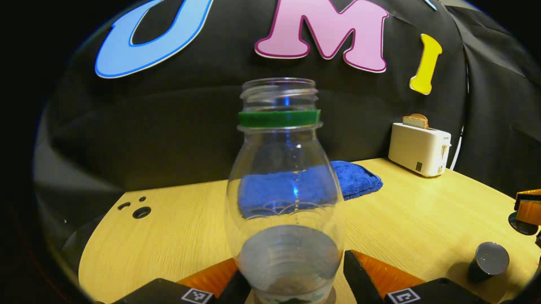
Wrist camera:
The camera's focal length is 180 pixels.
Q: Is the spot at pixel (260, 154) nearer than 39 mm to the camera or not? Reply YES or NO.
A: NO
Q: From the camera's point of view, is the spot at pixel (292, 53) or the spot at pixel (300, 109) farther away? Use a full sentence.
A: Between the spot at pixel (300, 109) and the spot at pixel (292, 53), the greater distance from the camera belongs to the spot at pixel (292, 53).
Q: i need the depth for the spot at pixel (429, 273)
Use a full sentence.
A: The depth of the spot at pixel (429, 273) is 117 mm.
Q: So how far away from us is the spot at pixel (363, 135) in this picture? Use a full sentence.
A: The spot at pixel (363, 135) has a depth from the camera of 502 mm.
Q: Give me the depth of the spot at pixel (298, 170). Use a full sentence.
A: In this image, the depth of the spot at pixel (298, 170) is roughly 80 mm.
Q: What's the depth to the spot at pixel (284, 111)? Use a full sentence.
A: The spot at pixel (284, 111) has a depth from the camera of 78 mm.
